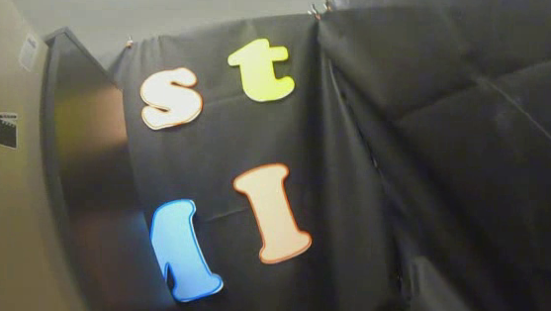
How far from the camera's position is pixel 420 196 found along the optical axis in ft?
2.425

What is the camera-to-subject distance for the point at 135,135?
0.916 meters

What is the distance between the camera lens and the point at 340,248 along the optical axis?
95.5cm

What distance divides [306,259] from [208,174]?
421mm

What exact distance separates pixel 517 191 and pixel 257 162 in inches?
29.04

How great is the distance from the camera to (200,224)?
0.877 metres

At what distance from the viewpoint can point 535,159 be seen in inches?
14.26

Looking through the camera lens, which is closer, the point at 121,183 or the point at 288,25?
the point at 121,183

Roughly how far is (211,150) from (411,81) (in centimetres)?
60.5

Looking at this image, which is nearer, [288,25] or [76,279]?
[76,279]

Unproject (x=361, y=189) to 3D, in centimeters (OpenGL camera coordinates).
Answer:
(27.5, -12.1, -98.1)

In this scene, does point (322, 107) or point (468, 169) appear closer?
point (468, 169)

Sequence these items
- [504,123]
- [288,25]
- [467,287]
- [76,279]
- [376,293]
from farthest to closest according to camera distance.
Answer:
[288,25] → [376,293] → [467,287] → [504,123] → [76,279]

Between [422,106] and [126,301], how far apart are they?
2.250 feet

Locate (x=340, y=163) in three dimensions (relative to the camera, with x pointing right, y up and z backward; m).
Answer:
(0.215, -0.029, -1.033)

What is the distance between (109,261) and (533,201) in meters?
0.639

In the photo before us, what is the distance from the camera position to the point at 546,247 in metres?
0.350

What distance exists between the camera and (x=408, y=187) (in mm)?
794

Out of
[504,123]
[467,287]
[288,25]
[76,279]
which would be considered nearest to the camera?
[76,279]

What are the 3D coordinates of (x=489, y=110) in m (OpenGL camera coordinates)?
(0.349, 0.110, -0.448)

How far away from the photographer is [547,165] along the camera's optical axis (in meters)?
0.340

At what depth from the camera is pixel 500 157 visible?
1.437 ft

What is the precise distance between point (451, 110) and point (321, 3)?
1.067 m
